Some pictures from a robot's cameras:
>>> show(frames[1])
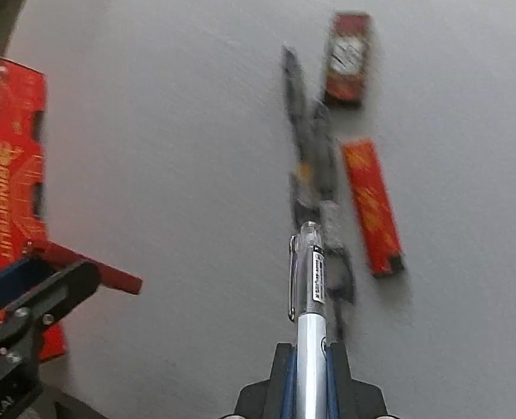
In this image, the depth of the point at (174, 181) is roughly 248 mm.
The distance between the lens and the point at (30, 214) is 286 mm.
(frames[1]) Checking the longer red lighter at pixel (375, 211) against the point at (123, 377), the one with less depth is the longer red lighter at pixel (375, 211).
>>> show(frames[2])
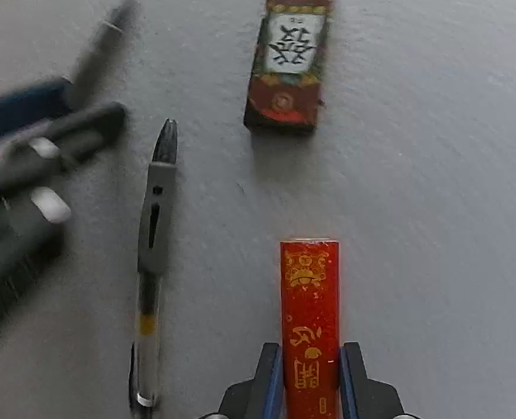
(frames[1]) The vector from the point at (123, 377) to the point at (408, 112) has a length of 278 mm.
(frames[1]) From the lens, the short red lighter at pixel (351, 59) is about 200 mm away.
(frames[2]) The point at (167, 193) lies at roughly 132 mm from the camera.
